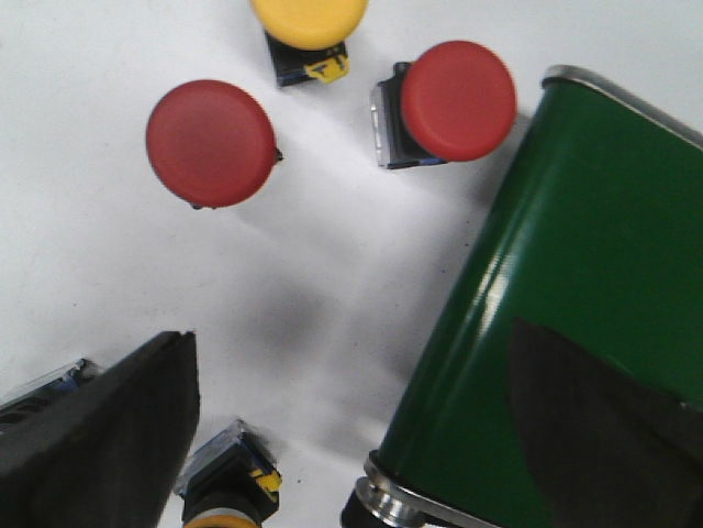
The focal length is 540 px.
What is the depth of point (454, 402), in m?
0.185
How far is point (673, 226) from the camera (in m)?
0.193
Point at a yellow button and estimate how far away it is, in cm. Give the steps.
Pixel: (305, 24)
Endpoints: (263, 24), (357, 24)
Span in the image = 357 - 263 = 94 px
Actual span ≈ 2.9 cm
Distance = focal length × actual span / span in the image = 540 × 2.9 / 94 = 16.7 cm
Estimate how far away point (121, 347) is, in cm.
23.6
